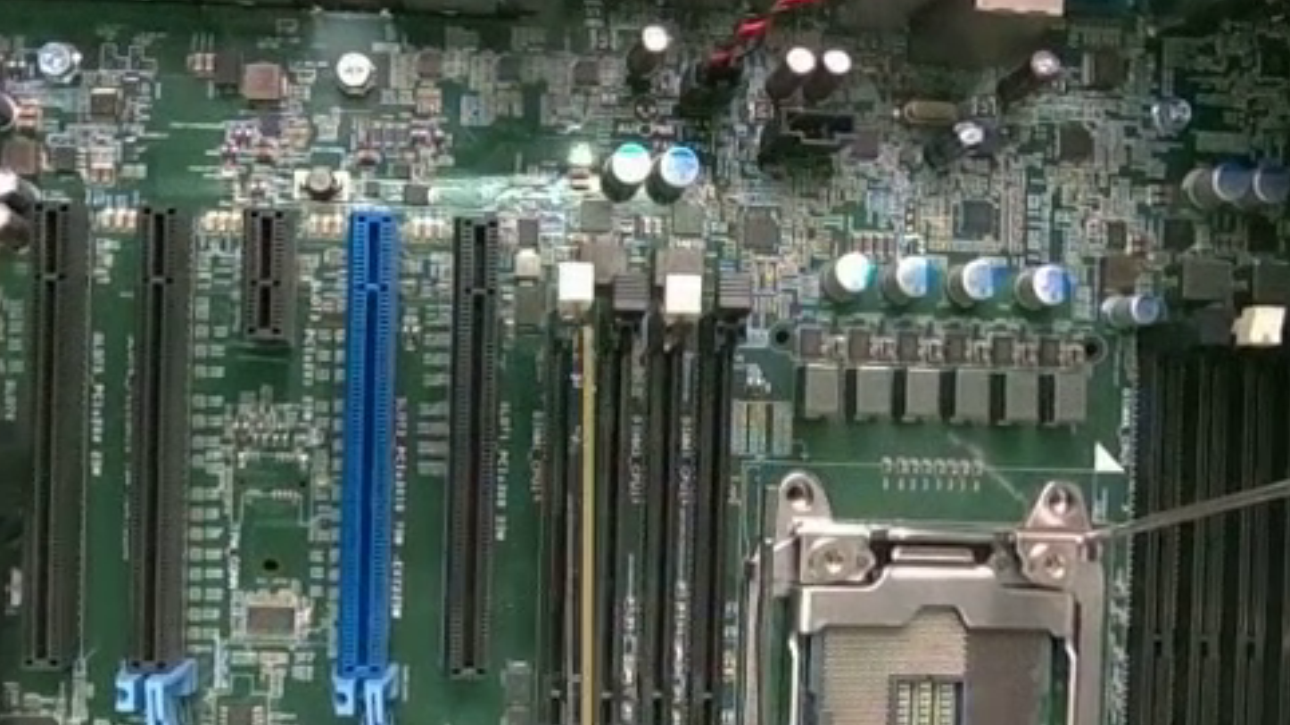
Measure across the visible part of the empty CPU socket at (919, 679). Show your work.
True size ~ 6.6 cm
Endpoints: (794, 675), (1101, 687)
Apparent size = sqrt((1101 - 794)**2 + (687 - 675)**2) = 307 px
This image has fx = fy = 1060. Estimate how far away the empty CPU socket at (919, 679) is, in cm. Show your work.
Depth = focal length * true size / apparent size = 1060 * 6.6 / 307 = 22.8 cm
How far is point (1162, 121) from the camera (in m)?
0.218
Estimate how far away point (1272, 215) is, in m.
0.222
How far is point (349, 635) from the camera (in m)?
0.203
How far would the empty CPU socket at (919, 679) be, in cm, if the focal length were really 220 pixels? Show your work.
Depth = focal length * true size / apparent size = 220 * 6.6 / 307 = 4.7 cm
